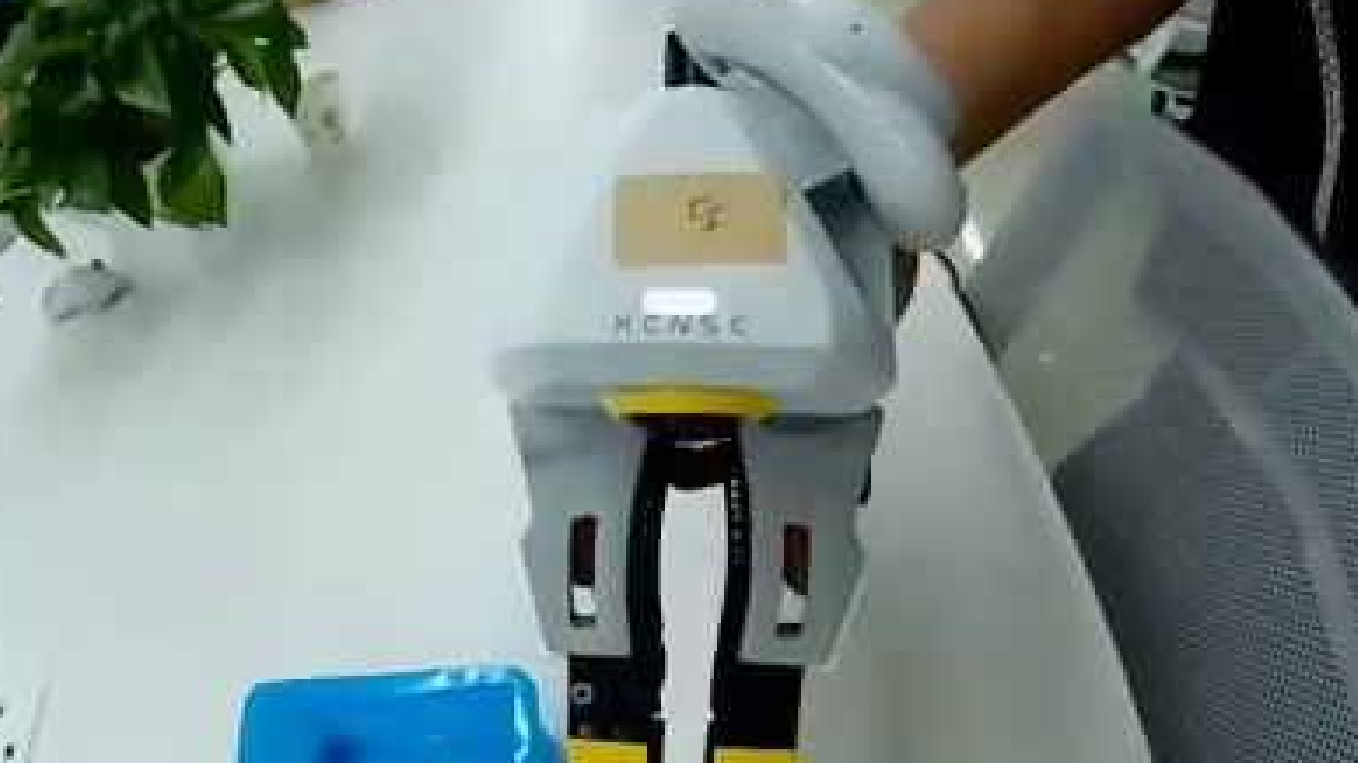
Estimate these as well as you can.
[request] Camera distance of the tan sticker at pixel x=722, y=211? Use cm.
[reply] Approximately 10.4 centimetres.
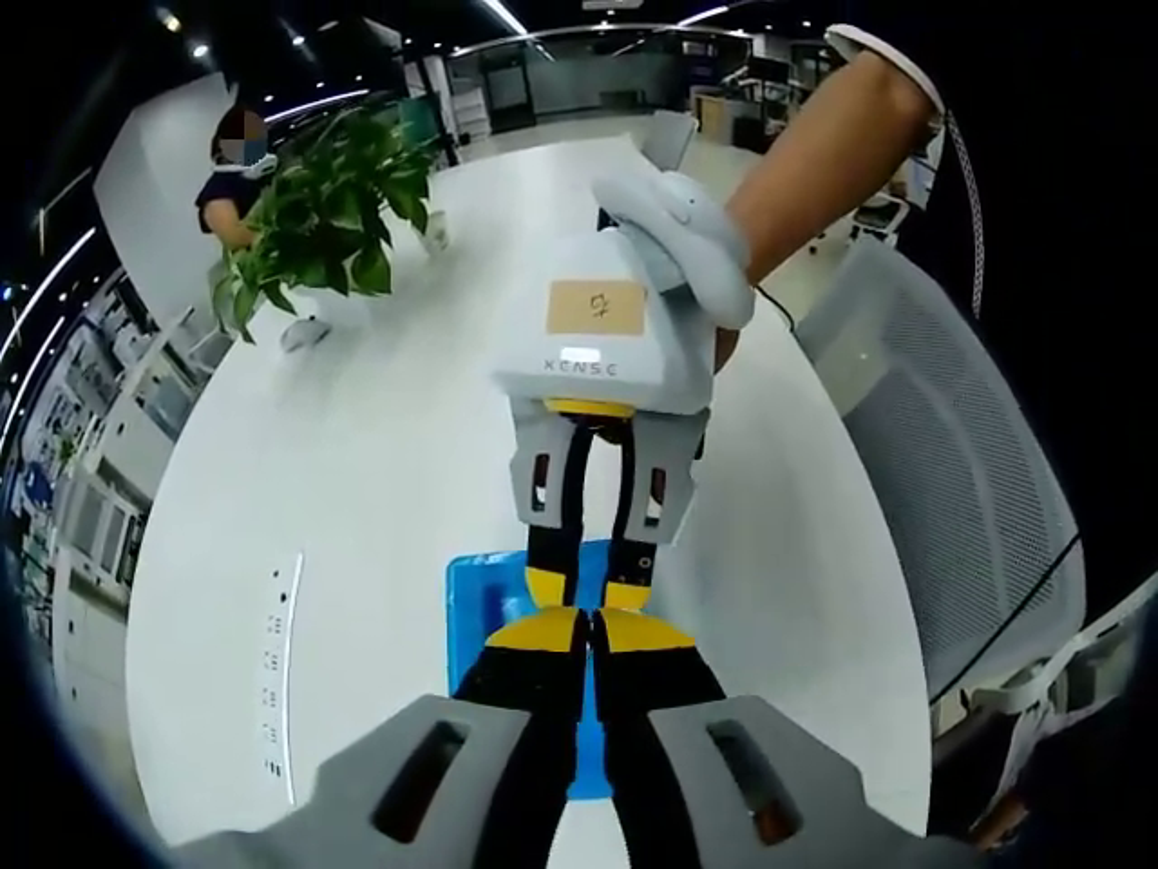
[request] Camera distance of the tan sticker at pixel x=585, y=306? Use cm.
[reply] Approximately 9.6 centimetres.
